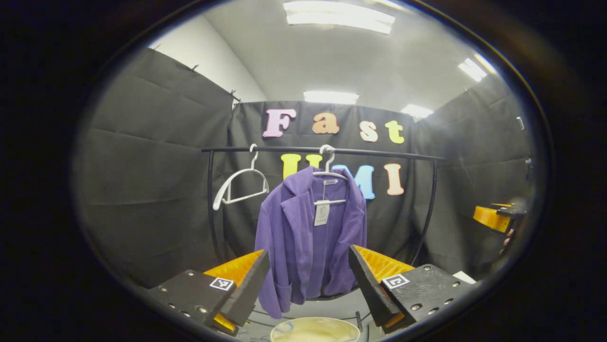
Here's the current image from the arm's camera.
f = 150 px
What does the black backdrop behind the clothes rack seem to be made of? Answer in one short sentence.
It seems to be made of fabric.
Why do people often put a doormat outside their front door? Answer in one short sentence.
It lets people wipe dirt and water off their shoes before going inside.
Out of the black rail at pixel column 379, row 154 and pixel column 270, row 119, which is closer in?
black rail at pixel column 379, row 154
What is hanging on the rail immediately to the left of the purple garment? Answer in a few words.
An empty white hanger
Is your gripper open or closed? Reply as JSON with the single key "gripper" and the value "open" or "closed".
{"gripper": "open"}
